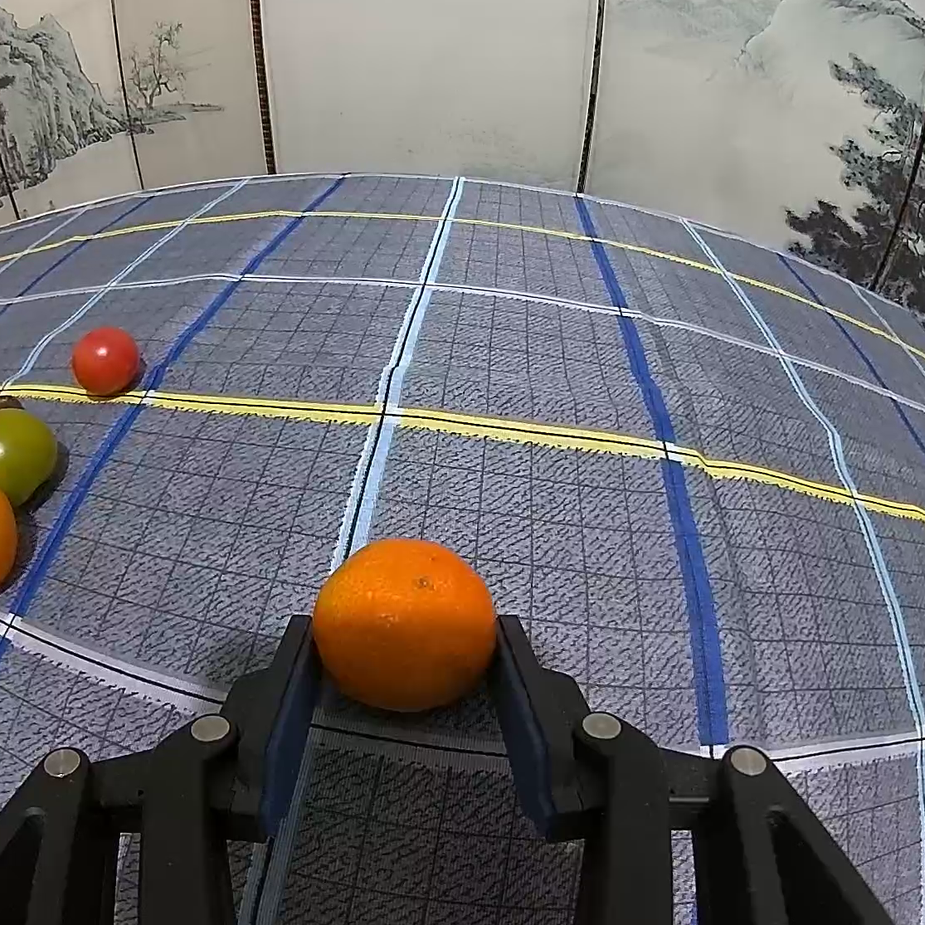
[request] Does the mandarin at (403, 616) have a width larger than 5 centimeters?
1. No
2. Yes
[reply] 1
[request] Roughly how far is the mandarin at (403, 616) from the green tomato at (12, 448) in the actual scene?
1. 9 centimeters
2. 15 centimeters
3. 6 centimeters
[reply] 2
